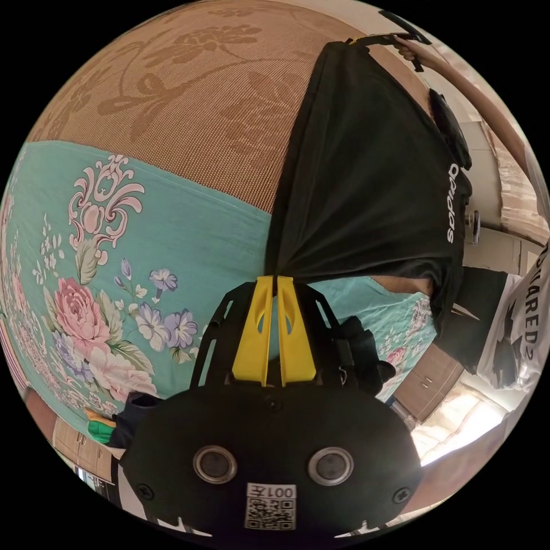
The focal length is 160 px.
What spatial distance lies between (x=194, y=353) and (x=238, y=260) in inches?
5.71

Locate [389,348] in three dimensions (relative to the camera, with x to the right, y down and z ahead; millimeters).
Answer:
(311, 188, 362)

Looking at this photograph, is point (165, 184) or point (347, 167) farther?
point (347, 167)

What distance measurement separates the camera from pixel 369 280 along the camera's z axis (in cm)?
25.9

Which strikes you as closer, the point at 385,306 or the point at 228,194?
the point at 228,194

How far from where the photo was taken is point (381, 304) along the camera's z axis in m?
0.274

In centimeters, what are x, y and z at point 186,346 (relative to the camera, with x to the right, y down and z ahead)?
(-12.5, 9.0, 18.9)

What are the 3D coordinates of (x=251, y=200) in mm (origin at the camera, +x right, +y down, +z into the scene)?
(-31, -92, 172)

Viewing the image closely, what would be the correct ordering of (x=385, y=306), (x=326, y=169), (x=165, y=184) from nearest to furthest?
(x=165, y=184) → (x=326, y=169) → (x=385, y=306)

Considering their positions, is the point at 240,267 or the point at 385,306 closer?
the point at 240,267

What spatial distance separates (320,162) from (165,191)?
19.8 centimetres

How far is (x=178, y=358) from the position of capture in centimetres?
18.9

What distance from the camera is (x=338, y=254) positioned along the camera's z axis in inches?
8.68

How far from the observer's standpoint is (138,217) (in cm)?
13.3

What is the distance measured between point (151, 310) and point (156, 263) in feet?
0.199

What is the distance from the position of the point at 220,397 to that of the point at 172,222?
0.175m

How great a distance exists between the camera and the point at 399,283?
0.976 ft

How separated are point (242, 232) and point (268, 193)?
57 millimetres

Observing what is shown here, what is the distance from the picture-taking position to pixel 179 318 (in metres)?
0.178

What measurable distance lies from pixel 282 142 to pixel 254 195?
0.083 metres

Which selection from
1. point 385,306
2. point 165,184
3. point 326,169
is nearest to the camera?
point 165,184

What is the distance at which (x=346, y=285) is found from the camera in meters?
0.243

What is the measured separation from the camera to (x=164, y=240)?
0.150 m
